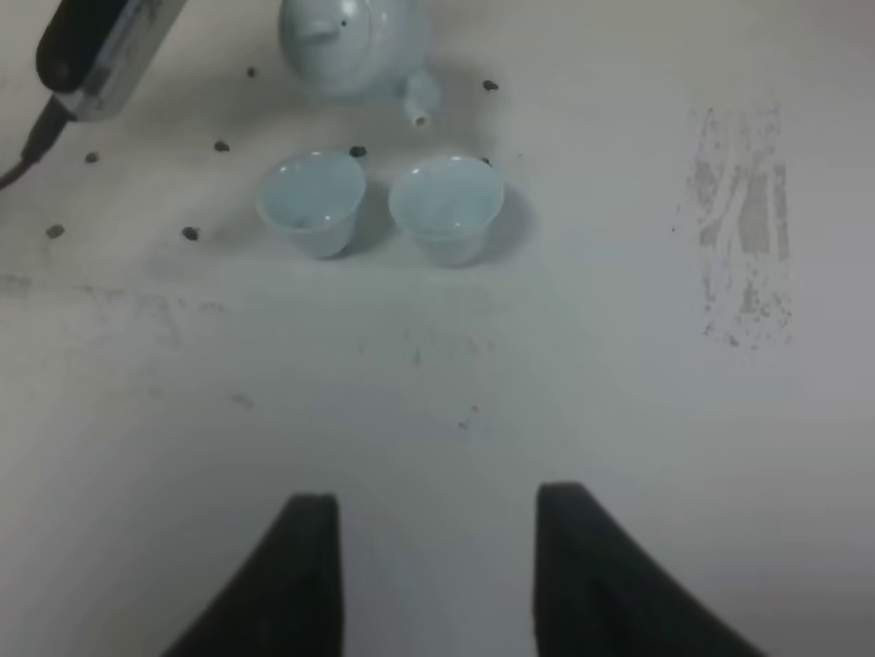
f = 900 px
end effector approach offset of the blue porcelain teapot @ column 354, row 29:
334 mm.
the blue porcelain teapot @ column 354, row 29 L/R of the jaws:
Left.
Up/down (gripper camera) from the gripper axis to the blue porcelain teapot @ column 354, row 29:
Up.
